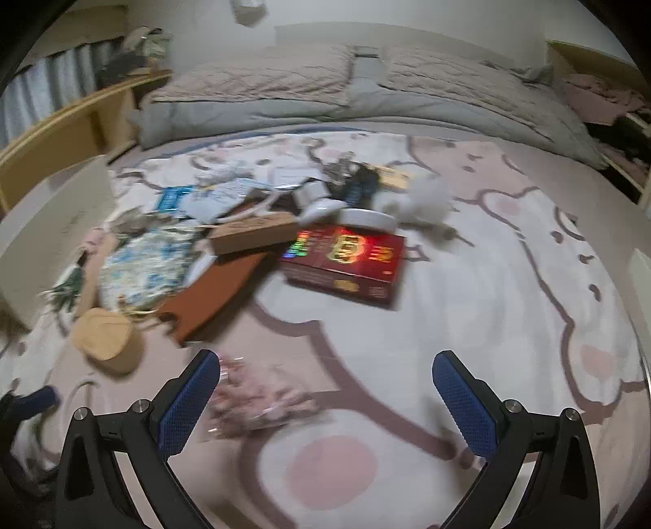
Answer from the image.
true length of the red box: 8.6 centimeters
